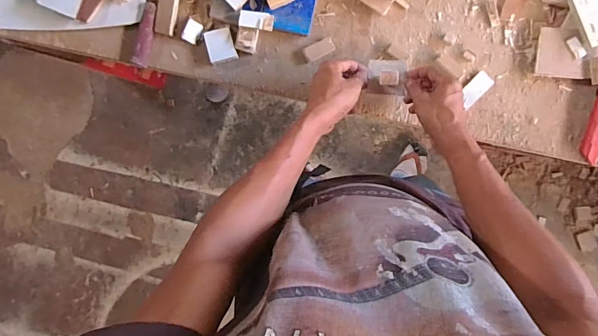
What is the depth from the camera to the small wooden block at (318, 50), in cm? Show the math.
Edges: (303, 57), (333, 42)
Physical size across the line of sight ~ 5.5 cm
Apparent size = sqrt((333 - 303)**2 + (57 - 42)**2) = 34 px
Focal length ~ 400 px
Distance from the camera = focal length * physical size / apparent size = 400 * 5.5 / 34 = 64.7 cm
